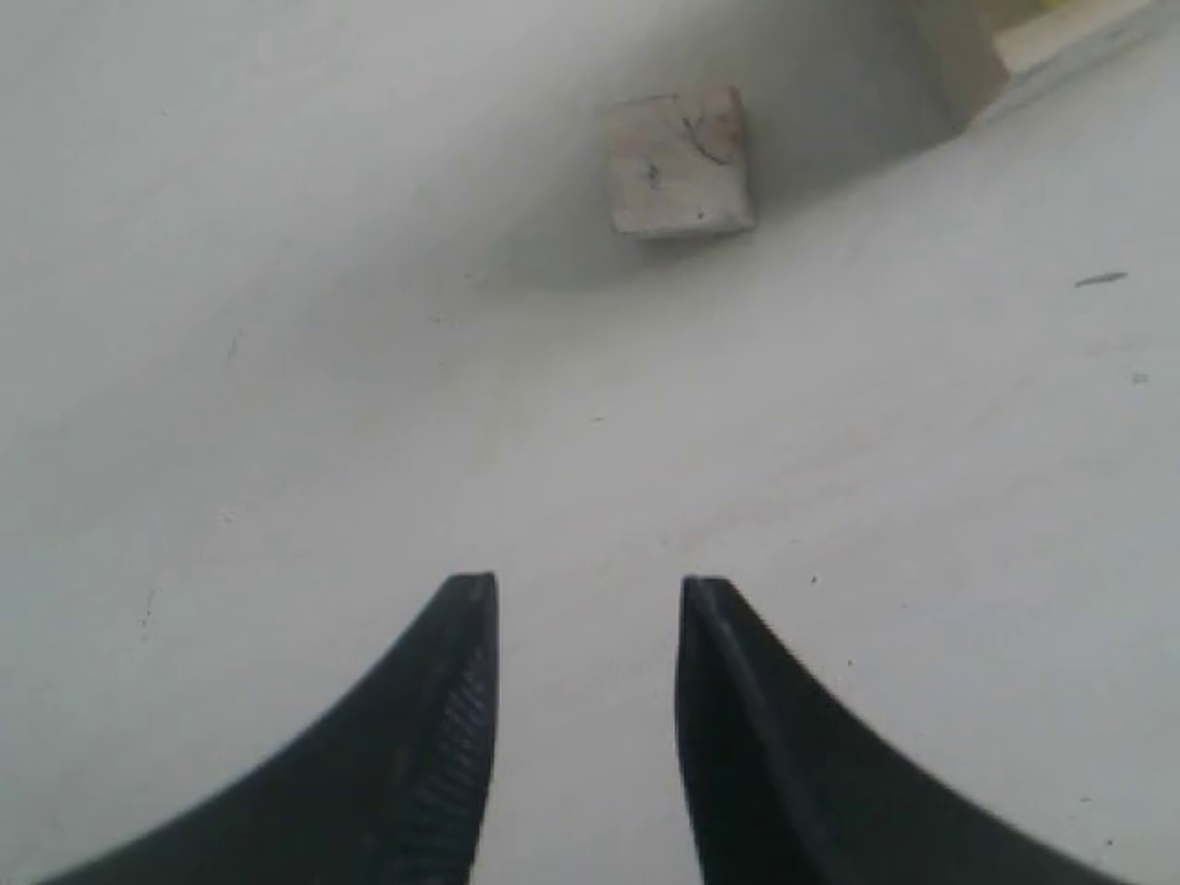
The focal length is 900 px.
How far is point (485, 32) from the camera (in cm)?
31.7
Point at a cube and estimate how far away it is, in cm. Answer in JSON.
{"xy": [679, 163], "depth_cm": 26.7}
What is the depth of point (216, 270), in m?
0.356
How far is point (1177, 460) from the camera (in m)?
0.277
